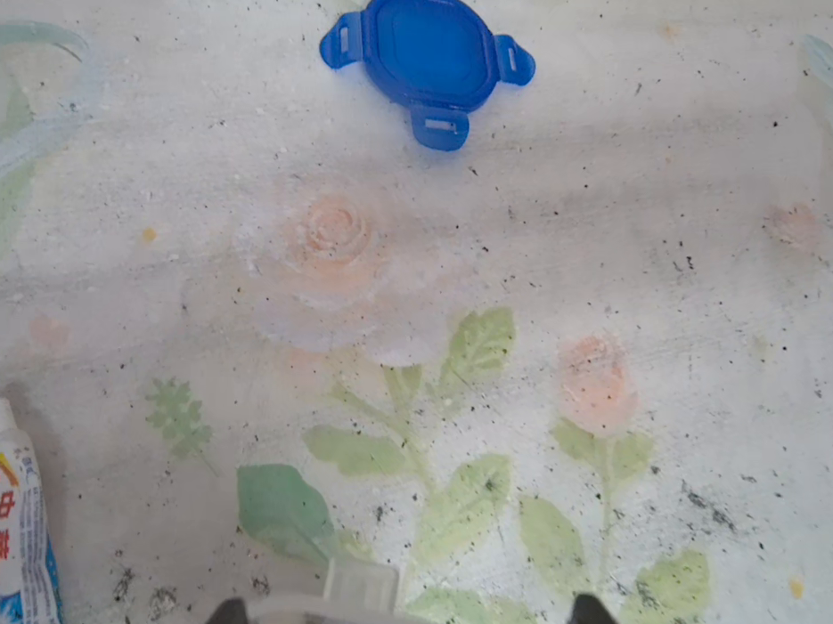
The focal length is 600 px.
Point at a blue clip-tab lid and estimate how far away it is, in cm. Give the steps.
Position in the image: (430, 55)
Endpoints: (369, 4), (479, 105)
Span in the image = √((479 - 369)² + (105 - 4)²) = 149 px
Real span ≈ 8.5 cm
Depth = focal length × real span / span in the image = 600 × 8.5 / 149 = 34.2 cm
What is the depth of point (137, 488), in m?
0.247
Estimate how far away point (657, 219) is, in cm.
35.3
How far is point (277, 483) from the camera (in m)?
0.258
